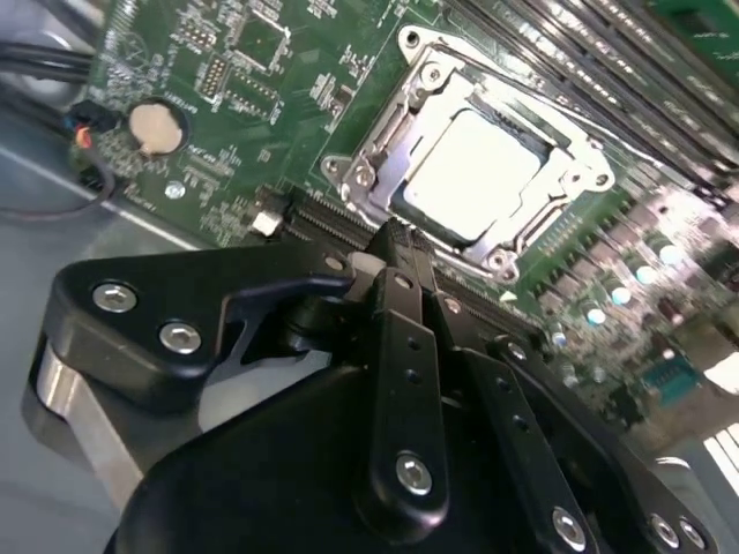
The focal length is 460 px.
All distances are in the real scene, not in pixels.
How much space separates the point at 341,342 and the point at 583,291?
14.8 cm

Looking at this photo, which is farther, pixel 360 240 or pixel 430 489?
pixel 360 240

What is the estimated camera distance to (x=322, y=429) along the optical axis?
2.80 inches

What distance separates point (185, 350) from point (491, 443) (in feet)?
0.173

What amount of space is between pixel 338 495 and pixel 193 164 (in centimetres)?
16.4

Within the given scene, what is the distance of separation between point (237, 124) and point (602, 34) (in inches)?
5.33

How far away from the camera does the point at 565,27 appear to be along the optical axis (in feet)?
0.504

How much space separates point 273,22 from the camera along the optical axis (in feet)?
0.524

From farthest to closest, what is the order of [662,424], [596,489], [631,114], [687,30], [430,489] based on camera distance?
1. [662,424]
2. [631,114]
3. [687,30]
4. [596,489]
5. [430,489]

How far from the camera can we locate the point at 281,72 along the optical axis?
0.169 metres

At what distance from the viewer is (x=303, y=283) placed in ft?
0.333

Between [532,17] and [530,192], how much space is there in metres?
0.062

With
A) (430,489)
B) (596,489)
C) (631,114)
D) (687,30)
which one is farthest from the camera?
(631,114)

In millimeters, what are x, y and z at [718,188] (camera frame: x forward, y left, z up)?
(171, -132, 33)

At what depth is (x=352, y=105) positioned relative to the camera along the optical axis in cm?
17.4

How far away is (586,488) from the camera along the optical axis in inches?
3.57

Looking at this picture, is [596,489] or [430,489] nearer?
[430,489]

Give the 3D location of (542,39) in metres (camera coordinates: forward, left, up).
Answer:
(0.156, -0.060, 0.081)

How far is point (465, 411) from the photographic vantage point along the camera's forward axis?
3.55 inches

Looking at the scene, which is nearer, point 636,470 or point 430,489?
point 430,489

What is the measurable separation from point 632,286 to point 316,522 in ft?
0.662

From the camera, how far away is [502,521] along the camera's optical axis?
2.70 inches

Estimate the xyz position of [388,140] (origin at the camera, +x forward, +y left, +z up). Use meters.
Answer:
(0.174, -0.008, 0.051)
